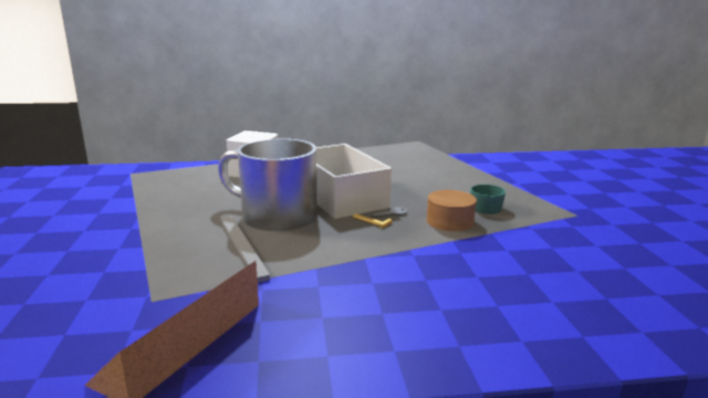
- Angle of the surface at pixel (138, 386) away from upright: 0°
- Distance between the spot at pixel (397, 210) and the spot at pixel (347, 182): 7 cm
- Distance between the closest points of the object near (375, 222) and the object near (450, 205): 4 cm
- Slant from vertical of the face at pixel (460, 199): 90°
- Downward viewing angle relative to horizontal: 21°
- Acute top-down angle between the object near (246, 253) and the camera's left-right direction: 65°
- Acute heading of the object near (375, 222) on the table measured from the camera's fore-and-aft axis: 51°
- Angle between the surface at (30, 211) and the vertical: 90°
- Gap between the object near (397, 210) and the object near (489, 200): 8 cm
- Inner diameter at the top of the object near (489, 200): 4 cm
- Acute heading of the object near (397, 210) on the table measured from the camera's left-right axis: 13°
